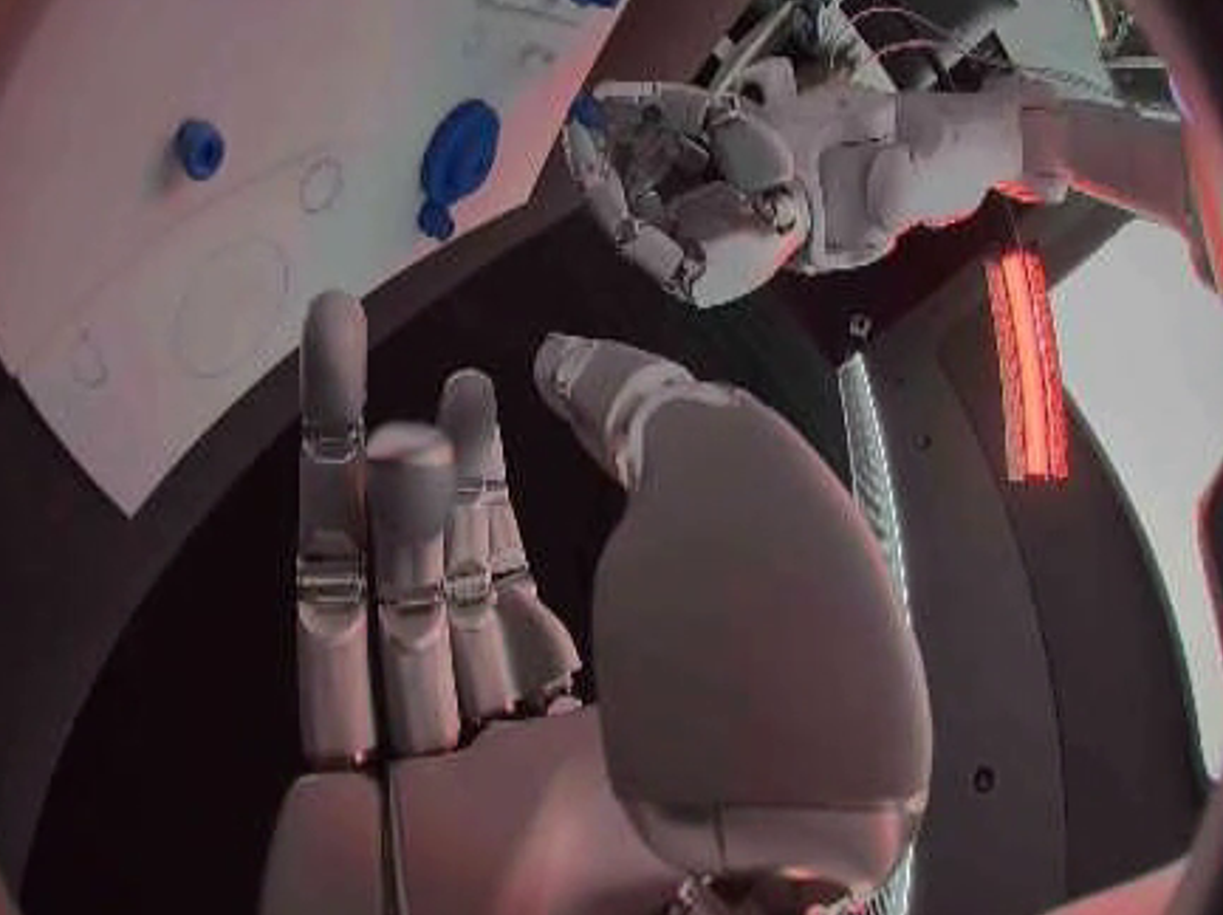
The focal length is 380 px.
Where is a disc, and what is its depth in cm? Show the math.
Position in the image: (458, 151)
Edges: (446, 209), (474, 100)
Size in the image = √((474 − 446)² + (209 − 100)²) = 113 px
Real size ≈ 5.9 cm
Depth = focal length × real size ÷ size in the image = 380 × 5.9 ÷ 113 = 19.8 cm
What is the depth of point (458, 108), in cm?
16.8
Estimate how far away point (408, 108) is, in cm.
13.9
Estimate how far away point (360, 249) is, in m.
0.18
